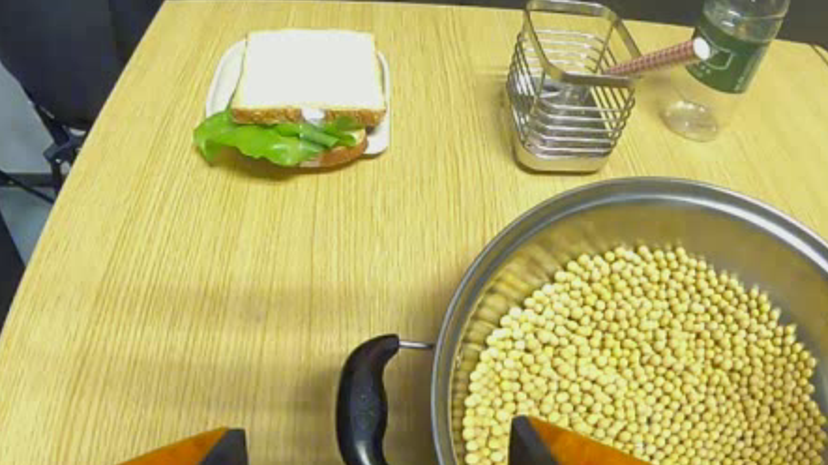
Is the width of the sandwich shorter than 8 centimeters?
No.
left or right: which way does the sandwich go to reach the pot at <607, 214>?
Right.
If the robot picked up the pot at <607, 214>, which way would it have to carry it in the image to reach the sandwich, down or up?
Up.
